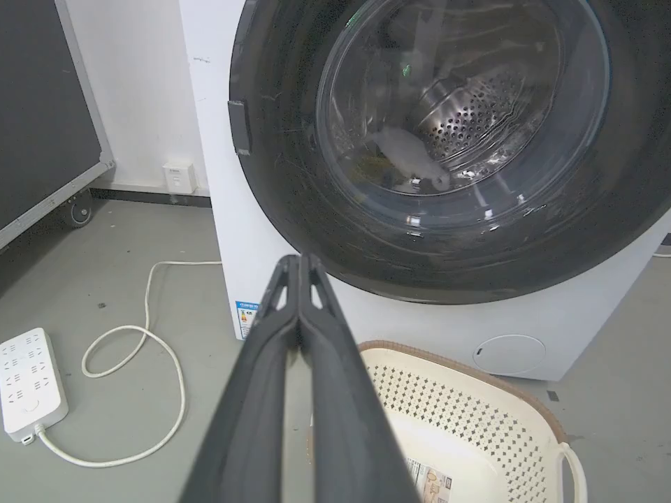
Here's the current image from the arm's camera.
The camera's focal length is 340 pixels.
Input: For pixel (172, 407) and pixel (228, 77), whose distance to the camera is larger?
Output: pixel (172, 407)
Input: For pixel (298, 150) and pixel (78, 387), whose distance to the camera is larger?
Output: pixel (78, 387)
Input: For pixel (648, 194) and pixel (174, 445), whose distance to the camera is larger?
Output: pixel (174, 445)
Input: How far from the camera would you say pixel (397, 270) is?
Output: 475 millimeters
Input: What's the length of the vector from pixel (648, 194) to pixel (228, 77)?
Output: 470 millimeters
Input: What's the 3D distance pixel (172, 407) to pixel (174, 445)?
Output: 69 millimeters
